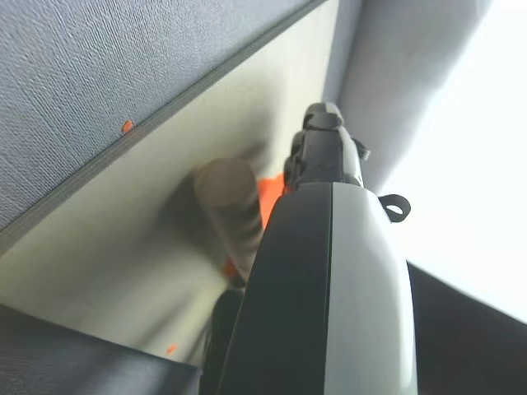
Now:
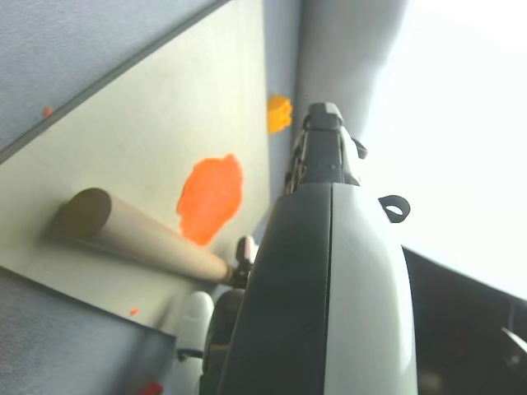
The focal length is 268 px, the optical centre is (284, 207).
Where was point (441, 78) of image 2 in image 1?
[503, 105]
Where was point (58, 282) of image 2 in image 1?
[106, 331]
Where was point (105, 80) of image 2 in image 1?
[191, 91]
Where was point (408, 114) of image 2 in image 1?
[458, 139]
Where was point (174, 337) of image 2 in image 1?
[196, 368]
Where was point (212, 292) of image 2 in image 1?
hidden
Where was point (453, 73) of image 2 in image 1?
[516, 100]
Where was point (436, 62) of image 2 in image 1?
[500, 87]
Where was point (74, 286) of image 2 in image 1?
[121, 333]
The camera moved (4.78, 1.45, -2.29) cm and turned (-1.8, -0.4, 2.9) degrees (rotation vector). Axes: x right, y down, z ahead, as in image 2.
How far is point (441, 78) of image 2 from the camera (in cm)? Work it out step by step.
In image 1: (503, 105)
Lens distortion: too large to triangulate
Estimated depth ≈ 27.4 cm
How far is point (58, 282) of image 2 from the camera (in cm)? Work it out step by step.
In image 1: (106, 331)
Lens distortion: too large to triangulate
Estimated depth ≈ 14.1 cm
